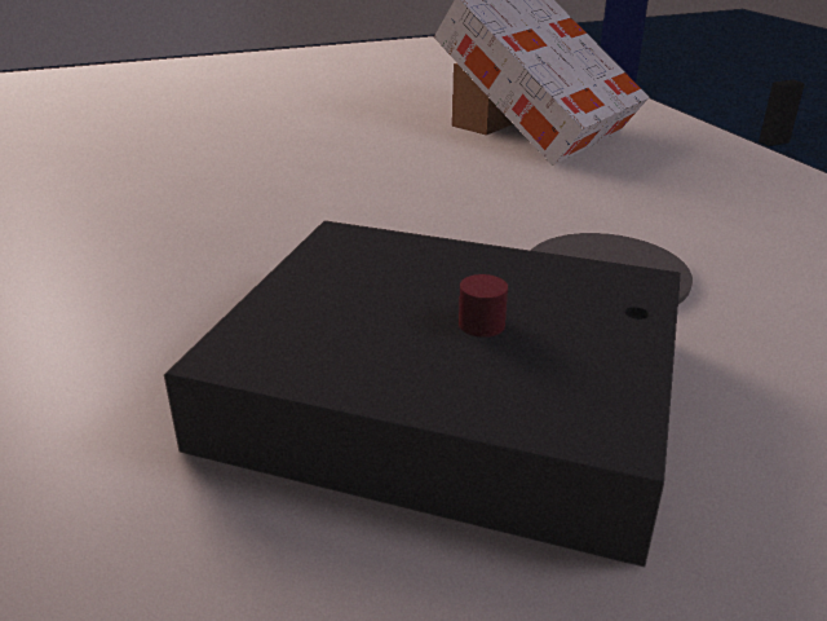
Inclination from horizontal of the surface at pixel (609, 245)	0°
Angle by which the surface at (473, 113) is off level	90°
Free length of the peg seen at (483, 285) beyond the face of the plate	1.9cm
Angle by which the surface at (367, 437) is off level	90°
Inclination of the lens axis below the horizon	31°
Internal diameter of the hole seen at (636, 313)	1.1cm
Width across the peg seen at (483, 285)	2.0cm
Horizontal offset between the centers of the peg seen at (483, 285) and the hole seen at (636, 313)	7.0cm
